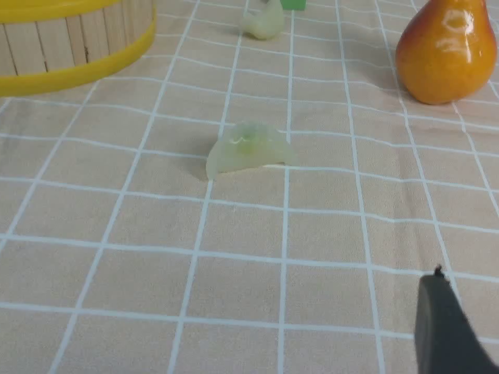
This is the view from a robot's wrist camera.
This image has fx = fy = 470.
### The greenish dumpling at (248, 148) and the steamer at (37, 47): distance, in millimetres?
160

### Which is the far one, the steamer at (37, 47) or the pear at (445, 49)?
pear

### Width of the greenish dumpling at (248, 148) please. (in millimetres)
30

